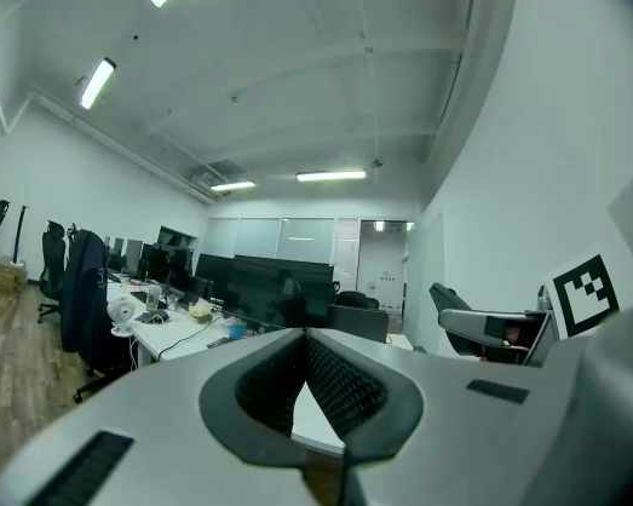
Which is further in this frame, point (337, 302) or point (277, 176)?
point (277, 176)

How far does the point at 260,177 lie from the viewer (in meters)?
4.934

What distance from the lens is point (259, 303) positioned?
42.19 inches

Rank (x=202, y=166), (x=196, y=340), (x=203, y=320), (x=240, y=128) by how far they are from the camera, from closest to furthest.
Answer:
1. (x=196, y=340)
2. (x=203, y=320)
3. (x=240, y=128)
4. (x=202, y=166)

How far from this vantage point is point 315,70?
193.9 centimetres

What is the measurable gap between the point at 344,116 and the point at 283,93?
45.88 inches

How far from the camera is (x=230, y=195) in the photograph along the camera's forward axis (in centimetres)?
531.7

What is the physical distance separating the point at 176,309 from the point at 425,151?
5.232 m

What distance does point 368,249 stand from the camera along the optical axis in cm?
408.5

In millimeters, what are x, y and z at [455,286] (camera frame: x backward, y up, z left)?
(-2060, -448, -1795)

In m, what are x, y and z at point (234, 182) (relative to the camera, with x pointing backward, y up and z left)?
(-3.960, 1.700, 1.977)

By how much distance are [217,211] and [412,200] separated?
564.5cm

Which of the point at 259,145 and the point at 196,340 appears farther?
the point at 259,145

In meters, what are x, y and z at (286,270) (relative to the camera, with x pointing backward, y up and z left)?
(-1.081, -0.106, 0.180)

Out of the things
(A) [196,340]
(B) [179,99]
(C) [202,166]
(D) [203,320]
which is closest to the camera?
(A) [196,340]

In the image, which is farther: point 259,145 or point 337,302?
point 259,145

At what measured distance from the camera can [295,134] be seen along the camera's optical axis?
3355mm

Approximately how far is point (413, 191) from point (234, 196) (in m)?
5.064

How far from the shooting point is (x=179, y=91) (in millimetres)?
2036

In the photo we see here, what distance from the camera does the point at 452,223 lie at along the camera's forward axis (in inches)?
88.33

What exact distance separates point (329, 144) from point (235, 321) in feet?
12.716

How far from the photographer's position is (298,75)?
6.737 ft

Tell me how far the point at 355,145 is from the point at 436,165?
1816 millimetres
